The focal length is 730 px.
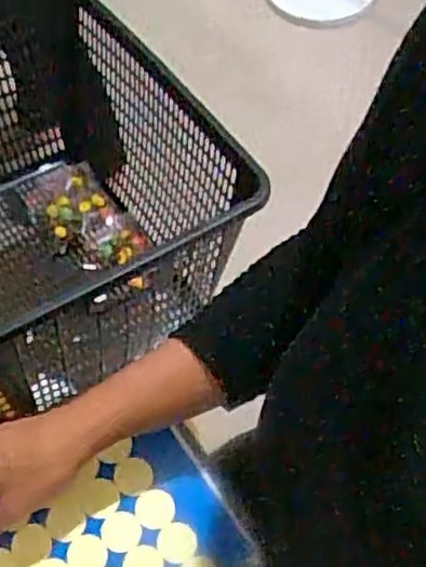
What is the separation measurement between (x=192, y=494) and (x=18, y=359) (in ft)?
1.883

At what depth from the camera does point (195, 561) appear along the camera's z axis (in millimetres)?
521

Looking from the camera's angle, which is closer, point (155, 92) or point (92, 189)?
point (155, 92)

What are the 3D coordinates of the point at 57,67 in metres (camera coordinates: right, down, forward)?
(-0.246, -0.338, 1.178)

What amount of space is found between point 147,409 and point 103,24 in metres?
0.735

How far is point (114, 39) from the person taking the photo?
104.8cm

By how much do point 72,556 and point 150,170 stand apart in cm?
71.2

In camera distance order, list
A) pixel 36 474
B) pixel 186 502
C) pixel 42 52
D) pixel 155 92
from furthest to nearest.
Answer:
1. pixel 42 52
2. pixel 155 92
3. pixel 186 502
4. pixel 36 474

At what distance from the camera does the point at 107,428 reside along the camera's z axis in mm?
487

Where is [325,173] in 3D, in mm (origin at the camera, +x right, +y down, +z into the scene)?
(386, -373, 2559)

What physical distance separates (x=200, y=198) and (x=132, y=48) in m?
0.223

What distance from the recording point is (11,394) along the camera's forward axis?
1.043 m

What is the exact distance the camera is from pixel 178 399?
0.502 meters

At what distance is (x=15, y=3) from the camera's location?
1083 mm

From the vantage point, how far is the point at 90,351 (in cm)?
106.5

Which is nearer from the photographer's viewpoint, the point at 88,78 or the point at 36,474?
the point at 36,474

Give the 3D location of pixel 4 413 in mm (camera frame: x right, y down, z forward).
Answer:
(-301, 188, 1031)

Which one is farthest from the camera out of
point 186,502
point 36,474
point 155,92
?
point 155,92

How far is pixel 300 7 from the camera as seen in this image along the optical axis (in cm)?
211.2

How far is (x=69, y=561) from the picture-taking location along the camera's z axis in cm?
51.6

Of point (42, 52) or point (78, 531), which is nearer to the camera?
point (78, 531)

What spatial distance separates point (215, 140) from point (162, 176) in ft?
0.608

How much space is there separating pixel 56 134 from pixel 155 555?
0.874 m
